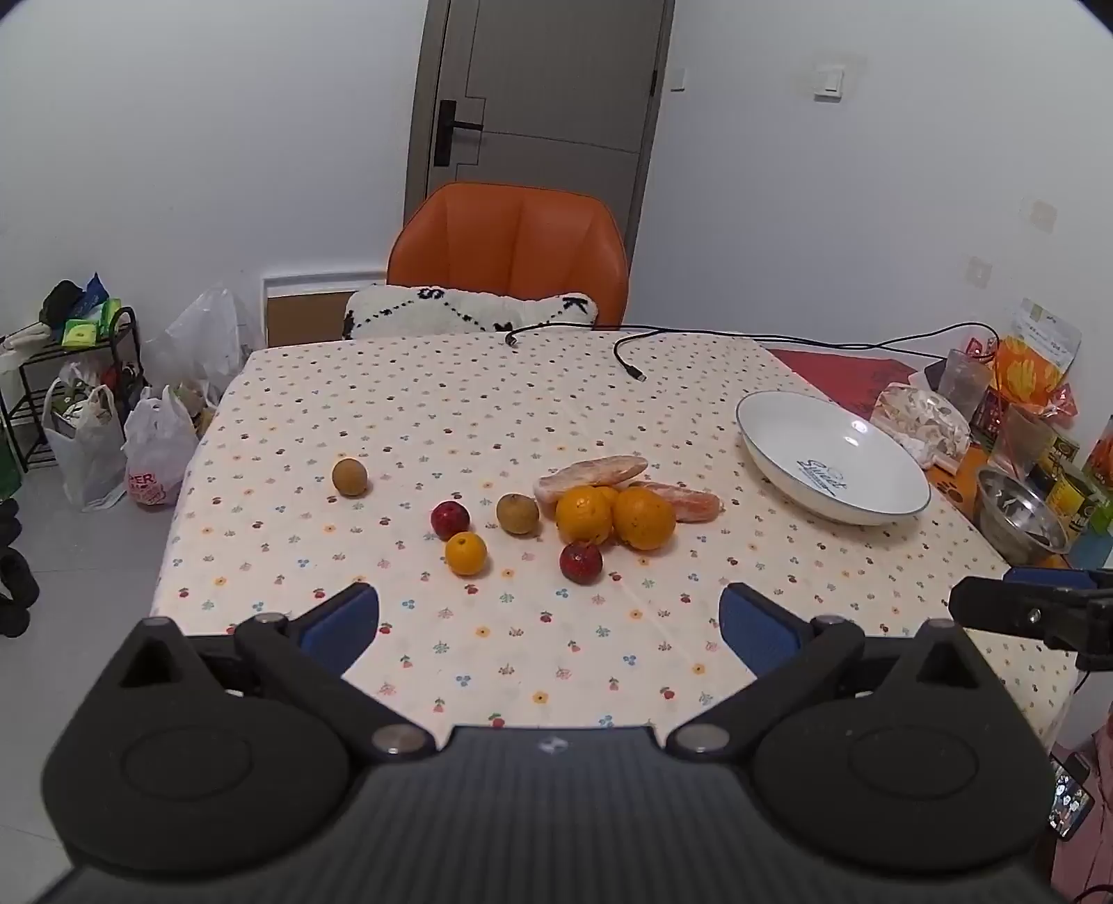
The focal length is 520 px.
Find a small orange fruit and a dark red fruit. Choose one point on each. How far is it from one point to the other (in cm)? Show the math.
Small orange fruit: pixel (465, 551), depth ≈ 29.3 cm
Dark red fruit: pixel (581, 560), depth ≈ 30.4 cm
Gap across the image ≈ 6.7 cm
Depth gap = 30.4 - 29.3 = 1.1 cm
Straight-line distance = sqrt(gap across the image^2 + depth gap^2) = sqrt(6.7^2 + 1.1^2) = 6.8 cm
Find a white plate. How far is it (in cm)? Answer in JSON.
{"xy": [844, 469], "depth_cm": 46.0}
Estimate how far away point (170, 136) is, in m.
1.054
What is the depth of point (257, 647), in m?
0.077
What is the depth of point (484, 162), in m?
1.528
